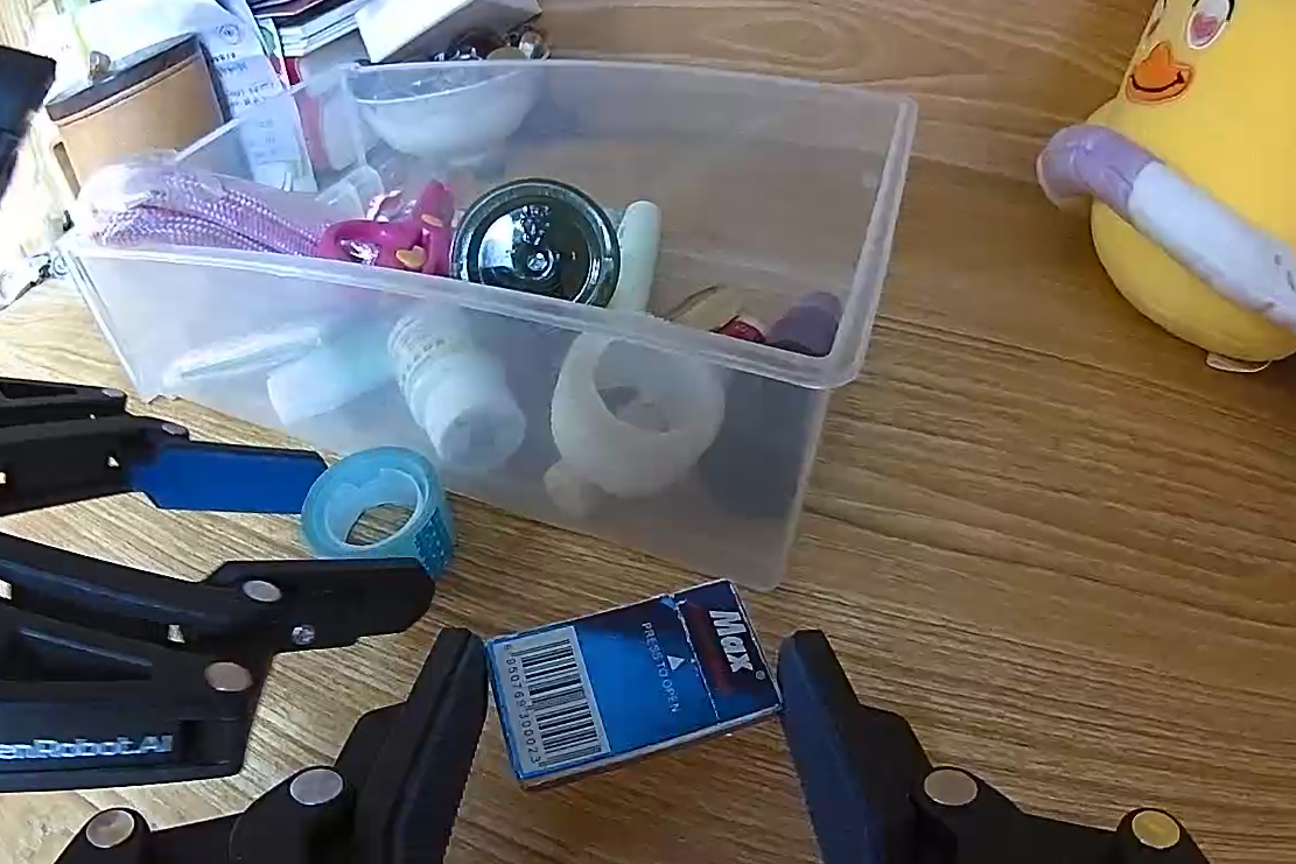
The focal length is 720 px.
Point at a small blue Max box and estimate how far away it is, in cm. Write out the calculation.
Pixel: (630, 681)
Edge pixels: (498, 717), (760, 648)
Size in the image = sqrt((760 - 498)^2 + (717 - 648)^2) = 271 px
Actual size: about 4.6 cm
Depth = focal length * actual size / size in the image = 720 * 4.6 / 271 = 12.2 cm
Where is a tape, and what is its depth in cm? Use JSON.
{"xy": [379, 510], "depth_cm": 19.6}
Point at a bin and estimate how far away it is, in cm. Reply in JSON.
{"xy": [875, 259], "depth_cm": 13.4}
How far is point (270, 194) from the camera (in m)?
0.195
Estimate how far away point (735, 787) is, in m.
0.138
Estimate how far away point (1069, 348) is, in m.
0.228
